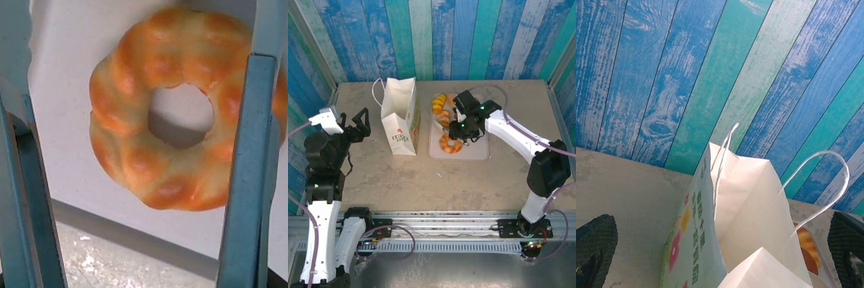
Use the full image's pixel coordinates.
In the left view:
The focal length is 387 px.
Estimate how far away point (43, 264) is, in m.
0.091
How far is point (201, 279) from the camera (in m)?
0.231
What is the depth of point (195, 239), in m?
0.226
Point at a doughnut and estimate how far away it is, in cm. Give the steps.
Position in the image: (155, 172)
Edge pixels: (147, 205), (179, 6)
Apparent span = sqrt((179 - 147)^2 + (205 - 6)^2) = 202 px
Real span: about 10.4 cm
Depth = focal length * real span / apparent span = 387 * 10.4 / 202 = 19.9 cm
